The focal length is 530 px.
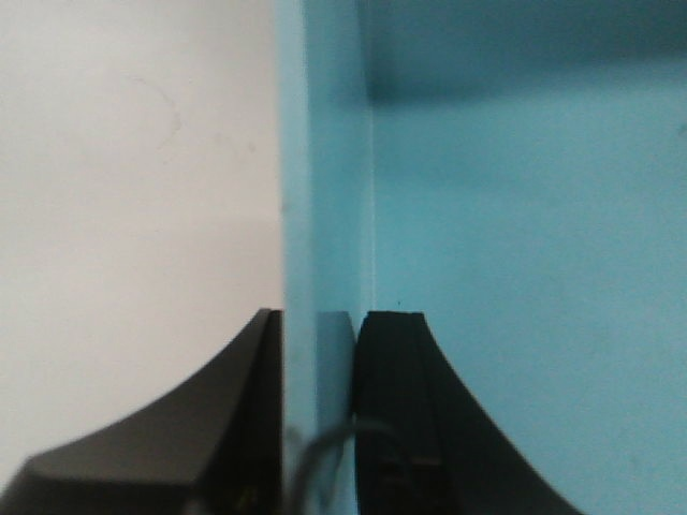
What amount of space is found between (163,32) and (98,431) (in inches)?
8.38

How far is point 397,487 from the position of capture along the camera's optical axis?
2.73 inches

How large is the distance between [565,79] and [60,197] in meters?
0.215

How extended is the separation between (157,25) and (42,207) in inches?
3.85

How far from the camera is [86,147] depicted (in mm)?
242

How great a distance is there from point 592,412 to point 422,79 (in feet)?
0.428

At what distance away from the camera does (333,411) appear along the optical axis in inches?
3.25

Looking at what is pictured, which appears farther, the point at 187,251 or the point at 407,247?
the point at 187,251

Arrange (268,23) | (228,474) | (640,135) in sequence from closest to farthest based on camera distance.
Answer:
1. (228,474)
2. (640,135)
3. (268,23)

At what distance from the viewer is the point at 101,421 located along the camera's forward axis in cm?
24.8

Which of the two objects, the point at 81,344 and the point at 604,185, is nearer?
the point at 604,185

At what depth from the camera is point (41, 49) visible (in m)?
0.240

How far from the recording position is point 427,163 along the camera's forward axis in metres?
0.191

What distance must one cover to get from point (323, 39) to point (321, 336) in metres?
0.057

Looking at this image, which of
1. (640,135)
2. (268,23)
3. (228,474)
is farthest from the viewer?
(268,23)

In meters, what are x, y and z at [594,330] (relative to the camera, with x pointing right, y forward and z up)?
(0.091, 0.185, -0.034)

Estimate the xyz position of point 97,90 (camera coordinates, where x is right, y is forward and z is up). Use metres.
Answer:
(-0.106, 0.241, 0.065)

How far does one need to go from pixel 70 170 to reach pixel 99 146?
1.7cm

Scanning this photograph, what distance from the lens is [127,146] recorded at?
242 mm

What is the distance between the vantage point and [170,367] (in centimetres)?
24.8

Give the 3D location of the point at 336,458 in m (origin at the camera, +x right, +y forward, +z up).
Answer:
(0.001, 0.097, -0.041)

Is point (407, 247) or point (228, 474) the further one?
point (407, 247)

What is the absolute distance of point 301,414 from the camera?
7.5cm
